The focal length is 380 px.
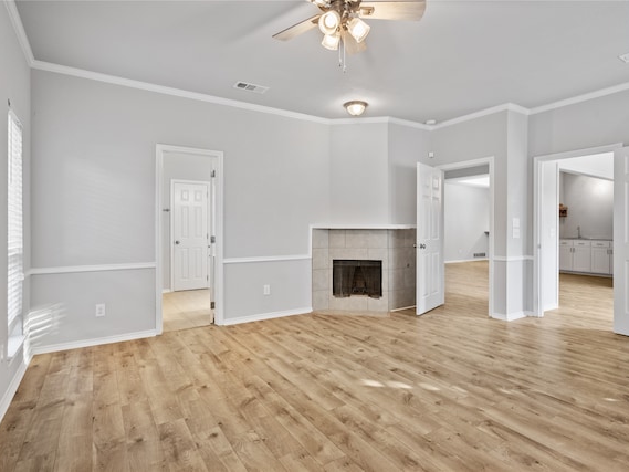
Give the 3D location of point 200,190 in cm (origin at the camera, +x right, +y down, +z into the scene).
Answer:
(-225, -90, 753)

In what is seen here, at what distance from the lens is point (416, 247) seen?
5.20m

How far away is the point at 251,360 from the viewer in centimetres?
344

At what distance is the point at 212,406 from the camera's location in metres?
2.58

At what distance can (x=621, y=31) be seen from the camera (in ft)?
9.88

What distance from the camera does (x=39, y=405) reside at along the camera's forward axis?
265 centimetres

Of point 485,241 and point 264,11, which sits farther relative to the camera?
point 485,241

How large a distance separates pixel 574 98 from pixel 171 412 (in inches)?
212

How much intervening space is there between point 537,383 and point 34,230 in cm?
462

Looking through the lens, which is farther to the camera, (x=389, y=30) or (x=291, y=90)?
(x=291, y=90)

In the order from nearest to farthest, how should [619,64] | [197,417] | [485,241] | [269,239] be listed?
[197,417] < [619,64] < [269,239] < [485,241]

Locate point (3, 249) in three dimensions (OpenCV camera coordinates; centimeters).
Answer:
(-208, 9, 259)

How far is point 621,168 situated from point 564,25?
205cm

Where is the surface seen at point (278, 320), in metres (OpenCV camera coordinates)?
(-0.47, 1.10, 4.94)

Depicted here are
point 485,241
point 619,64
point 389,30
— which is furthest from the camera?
point 485,241

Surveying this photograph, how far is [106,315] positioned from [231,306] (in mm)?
1361

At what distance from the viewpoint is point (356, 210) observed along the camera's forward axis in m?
5.45

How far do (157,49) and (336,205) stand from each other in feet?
9.81

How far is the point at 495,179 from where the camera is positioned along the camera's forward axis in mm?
4957

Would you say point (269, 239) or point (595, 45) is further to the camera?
point (269, 239)

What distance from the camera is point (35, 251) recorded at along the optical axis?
3.67 meters

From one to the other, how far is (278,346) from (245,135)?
8.78 ft

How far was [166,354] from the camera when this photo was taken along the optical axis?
12.0ft
